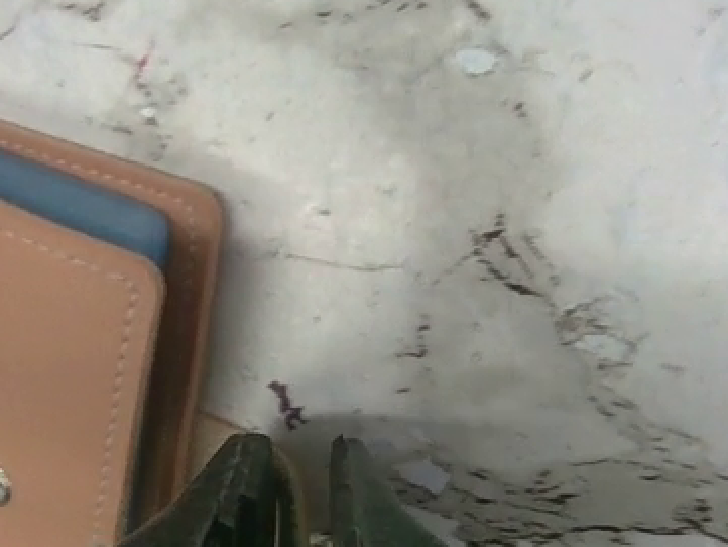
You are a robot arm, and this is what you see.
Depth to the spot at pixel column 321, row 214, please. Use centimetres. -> Approx. 13.7 centimetres.
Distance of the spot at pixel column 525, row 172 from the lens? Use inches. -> Approx. 4.9 inches.
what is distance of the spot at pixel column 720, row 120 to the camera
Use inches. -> Approx. 4.5 inches.
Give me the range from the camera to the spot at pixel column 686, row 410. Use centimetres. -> Approx. 12.8 centimetres.
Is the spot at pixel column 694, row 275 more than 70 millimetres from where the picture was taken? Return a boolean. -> True
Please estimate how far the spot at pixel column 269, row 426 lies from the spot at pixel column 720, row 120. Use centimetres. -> Approx. 8.6 centimetres.
